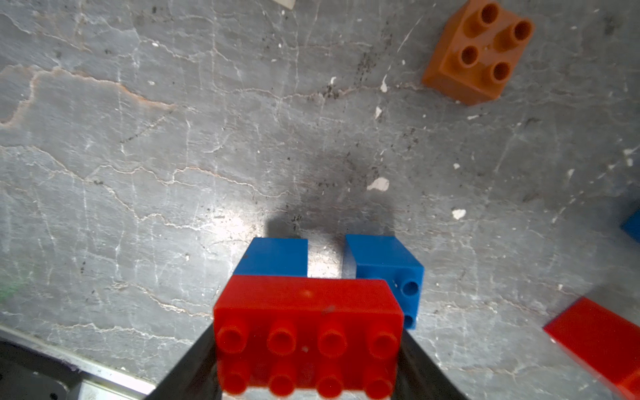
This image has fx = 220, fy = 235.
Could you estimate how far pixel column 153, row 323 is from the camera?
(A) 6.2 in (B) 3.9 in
(A) 6.2 in
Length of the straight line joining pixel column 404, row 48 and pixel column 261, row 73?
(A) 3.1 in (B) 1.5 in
(A) 3.1 in
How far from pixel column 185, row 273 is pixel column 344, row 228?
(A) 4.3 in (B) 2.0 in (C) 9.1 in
(A) 4.3 in
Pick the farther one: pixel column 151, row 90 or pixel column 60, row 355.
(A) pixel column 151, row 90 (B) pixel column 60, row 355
(B) pixel column 60, row 355
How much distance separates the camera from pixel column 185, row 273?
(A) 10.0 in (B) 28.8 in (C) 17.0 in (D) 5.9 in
(D) 5.9 in
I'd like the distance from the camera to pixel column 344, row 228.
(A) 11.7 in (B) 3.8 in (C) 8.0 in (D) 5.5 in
(D) 5.5 in
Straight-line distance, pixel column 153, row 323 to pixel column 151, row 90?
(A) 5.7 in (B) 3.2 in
(A) 5.7 in
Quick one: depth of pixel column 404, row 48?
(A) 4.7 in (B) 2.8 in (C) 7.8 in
(A) 4.7 in
